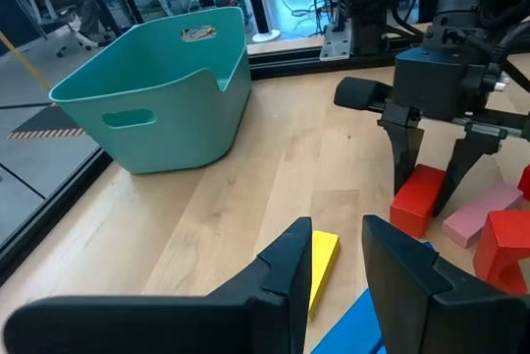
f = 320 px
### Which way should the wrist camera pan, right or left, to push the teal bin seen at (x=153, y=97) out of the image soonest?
Right.

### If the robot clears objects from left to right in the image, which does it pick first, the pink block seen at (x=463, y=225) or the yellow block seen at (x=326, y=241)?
The yellow block.

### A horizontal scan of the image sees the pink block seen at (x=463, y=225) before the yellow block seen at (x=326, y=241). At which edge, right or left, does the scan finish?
Left.

